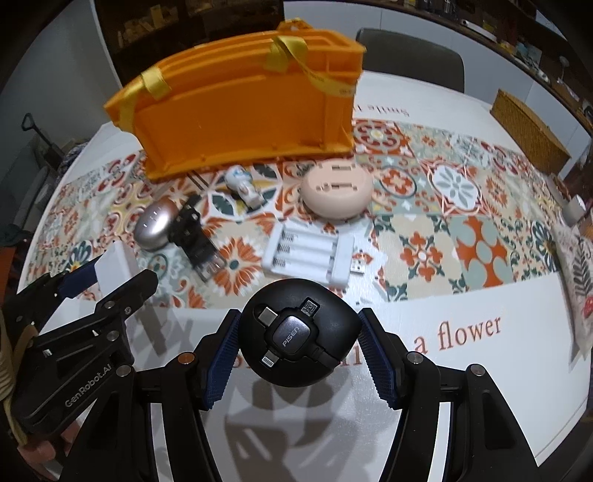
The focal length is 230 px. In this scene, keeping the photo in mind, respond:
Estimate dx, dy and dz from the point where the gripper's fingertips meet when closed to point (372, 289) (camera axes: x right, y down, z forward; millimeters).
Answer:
(63, -7, 64)

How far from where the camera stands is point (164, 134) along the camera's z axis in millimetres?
210

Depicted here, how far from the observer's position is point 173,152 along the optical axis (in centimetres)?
24.2

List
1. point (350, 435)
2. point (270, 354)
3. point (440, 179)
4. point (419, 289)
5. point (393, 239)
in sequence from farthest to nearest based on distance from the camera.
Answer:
point (440, 179) → point (393, 239) → point (419, 289) → point (350, 435) → point (270, 354)

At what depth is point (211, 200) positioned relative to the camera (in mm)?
248

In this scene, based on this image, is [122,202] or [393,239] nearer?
[393,239]

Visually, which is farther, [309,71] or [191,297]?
[191,297]

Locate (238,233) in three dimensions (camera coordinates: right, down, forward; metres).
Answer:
(-0.062, -0.023, 0.225)

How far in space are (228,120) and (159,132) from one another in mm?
88

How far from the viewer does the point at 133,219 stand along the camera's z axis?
9.67 inches

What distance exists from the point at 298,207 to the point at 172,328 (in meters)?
0.18

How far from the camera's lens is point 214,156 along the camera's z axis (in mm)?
260

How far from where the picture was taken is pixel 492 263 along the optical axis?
0.20 meters

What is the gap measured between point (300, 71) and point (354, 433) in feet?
1.04

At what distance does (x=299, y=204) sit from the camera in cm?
23.7

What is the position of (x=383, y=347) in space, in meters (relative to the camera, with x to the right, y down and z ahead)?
(0.033, 0.037, 0.081)

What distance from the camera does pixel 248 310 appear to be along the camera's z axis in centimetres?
10.4

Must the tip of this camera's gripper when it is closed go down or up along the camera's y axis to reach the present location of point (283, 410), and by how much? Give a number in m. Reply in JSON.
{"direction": "down", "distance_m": 0.087}

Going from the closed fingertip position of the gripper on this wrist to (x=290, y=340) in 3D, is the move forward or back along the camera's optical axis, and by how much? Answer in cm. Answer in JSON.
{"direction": "back", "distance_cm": 3.4}

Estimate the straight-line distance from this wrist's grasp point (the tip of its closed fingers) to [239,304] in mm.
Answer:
84

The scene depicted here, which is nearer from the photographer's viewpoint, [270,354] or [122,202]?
[270,354]

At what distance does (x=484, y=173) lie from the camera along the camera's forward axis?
0.862 ft

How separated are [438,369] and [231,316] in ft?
0.30

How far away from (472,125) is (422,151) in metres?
0.26

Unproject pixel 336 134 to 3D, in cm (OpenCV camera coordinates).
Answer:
(4.5, -14.8, 25.0)

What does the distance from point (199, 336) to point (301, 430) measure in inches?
4.68

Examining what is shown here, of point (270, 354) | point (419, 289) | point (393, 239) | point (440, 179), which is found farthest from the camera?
point (440, 179)
